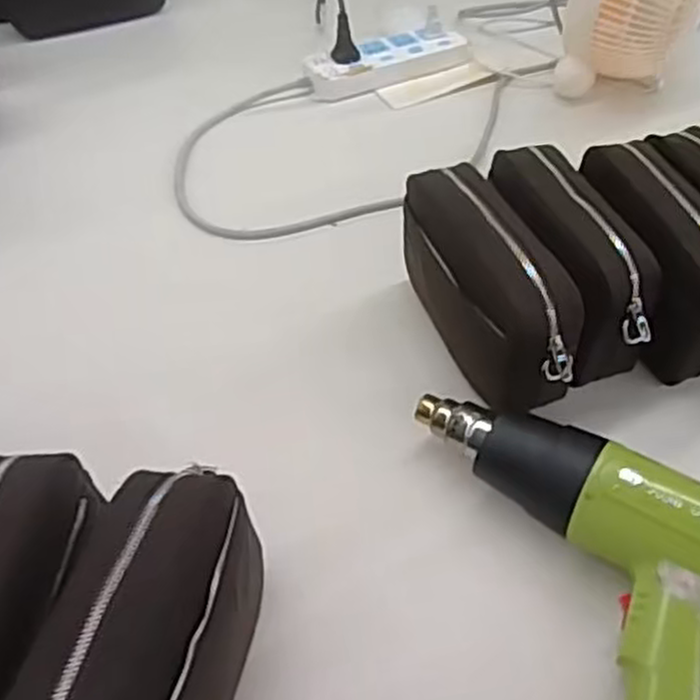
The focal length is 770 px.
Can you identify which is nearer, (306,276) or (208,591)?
(208,591)

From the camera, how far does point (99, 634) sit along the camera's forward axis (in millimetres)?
376

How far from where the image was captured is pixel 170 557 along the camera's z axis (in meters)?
0.411

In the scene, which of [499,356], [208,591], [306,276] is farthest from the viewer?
[306,276]

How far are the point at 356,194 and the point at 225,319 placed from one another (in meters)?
0.186

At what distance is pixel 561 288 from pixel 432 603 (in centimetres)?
21.5

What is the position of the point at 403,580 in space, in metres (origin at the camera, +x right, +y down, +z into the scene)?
(0.037, 0.143, 0.497)

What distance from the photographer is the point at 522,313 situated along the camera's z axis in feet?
1.656

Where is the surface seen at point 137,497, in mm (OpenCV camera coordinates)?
(-103, 73, 426)

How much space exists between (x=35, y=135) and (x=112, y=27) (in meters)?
0.237

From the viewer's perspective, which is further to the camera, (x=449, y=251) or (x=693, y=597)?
(x=449, y=251)

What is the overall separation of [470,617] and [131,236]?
1.596 ft

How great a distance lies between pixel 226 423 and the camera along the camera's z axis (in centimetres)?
63.3

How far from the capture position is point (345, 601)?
49.1 cm

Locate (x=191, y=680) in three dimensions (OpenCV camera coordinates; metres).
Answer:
(-0.070, 0.154, 0.396)

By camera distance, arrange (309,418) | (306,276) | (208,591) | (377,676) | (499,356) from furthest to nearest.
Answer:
(306,276)
(309,418)
(499,356)
(377,676)
(208,591)

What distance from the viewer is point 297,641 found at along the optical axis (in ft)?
1.564

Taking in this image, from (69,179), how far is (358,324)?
0.365 metres

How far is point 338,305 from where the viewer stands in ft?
2.232

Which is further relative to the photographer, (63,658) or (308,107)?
(308,107)

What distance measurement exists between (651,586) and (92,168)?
0.686m

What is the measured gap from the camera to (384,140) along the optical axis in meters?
0.834

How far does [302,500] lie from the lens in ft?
1.798
